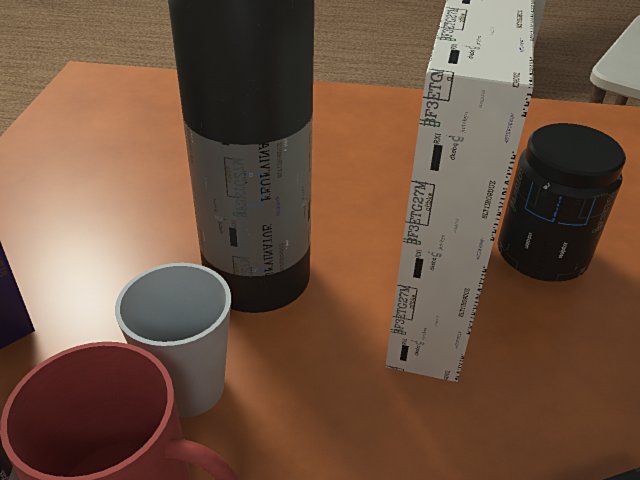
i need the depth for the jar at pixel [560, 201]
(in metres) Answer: 0.495
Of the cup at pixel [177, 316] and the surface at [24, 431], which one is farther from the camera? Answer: cup at pixel [177, 316]
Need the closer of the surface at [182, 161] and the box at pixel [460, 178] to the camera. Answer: box at pixel [460, 178]
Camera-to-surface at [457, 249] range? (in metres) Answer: 0.395
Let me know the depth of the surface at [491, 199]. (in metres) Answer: 0.367
